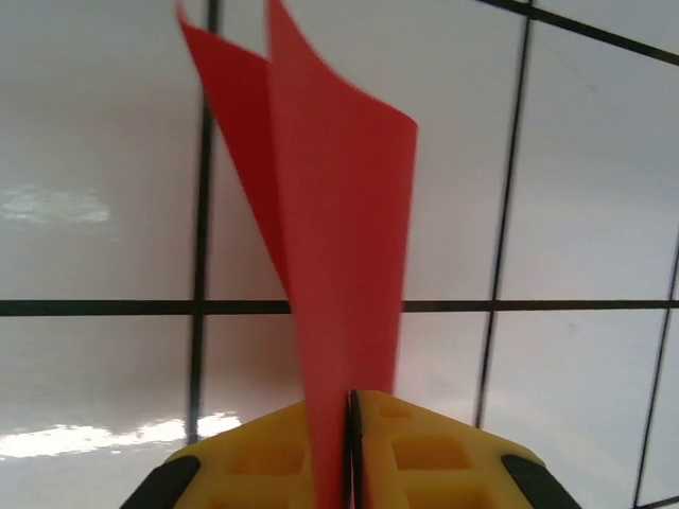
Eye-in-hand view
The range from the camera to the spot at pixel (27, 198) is 9.6cm.
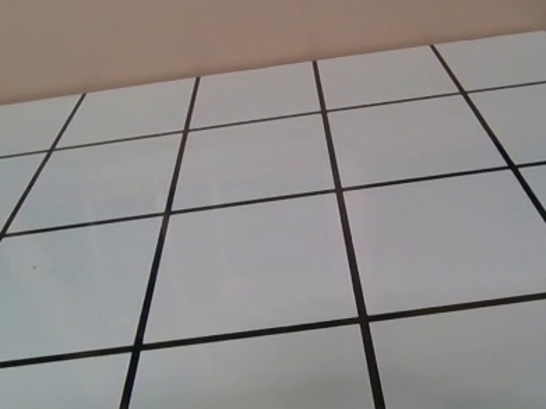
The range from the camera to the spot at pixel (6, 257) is 31.4cm.
